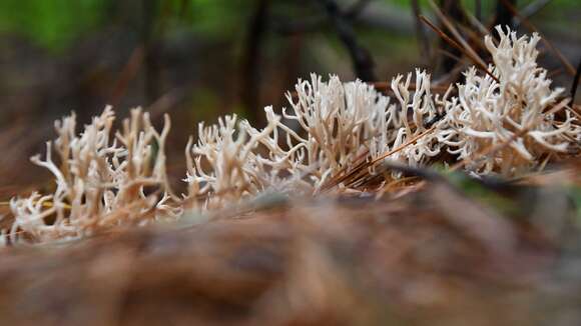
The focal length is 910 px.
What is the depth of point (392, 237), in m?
0.257
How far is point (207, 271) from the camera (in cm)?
24.4
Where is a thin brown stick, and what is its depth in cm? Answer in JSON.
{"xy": [459, 47], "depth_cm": 35.5}
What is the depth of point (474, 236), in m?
0.253
